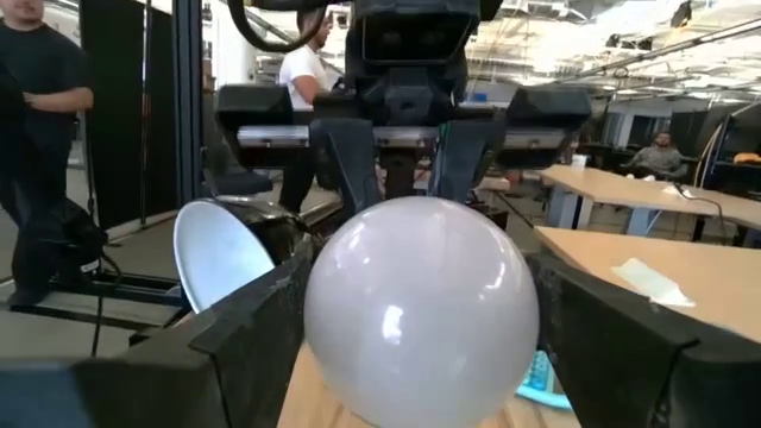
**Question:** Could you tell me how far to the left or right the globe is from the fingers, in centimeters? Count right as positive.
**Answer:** -0.3

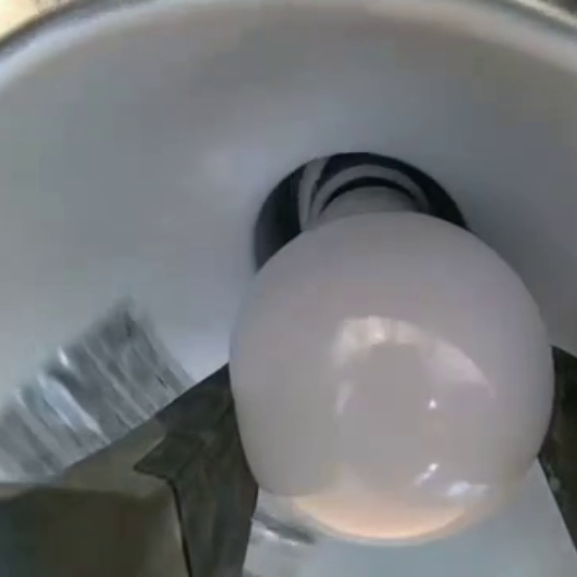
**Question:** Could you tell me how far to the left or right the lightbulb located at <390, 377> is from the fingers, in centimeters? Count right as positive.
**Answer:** -0.4

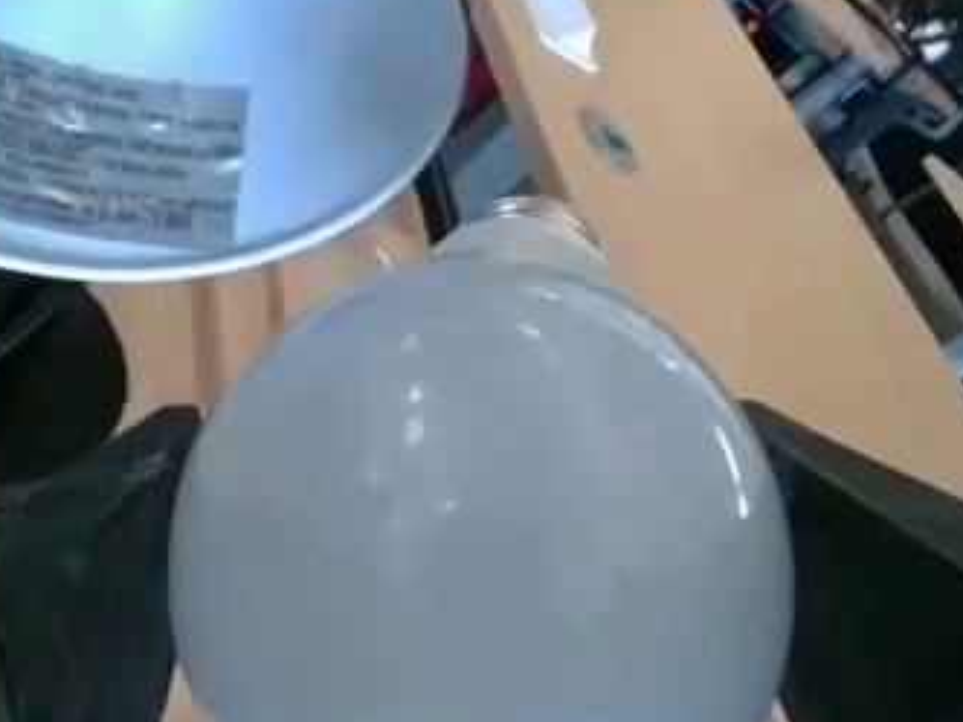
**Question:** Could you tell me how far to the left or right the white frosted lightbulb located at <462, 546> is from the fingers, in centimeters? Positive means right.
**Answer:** -0.3

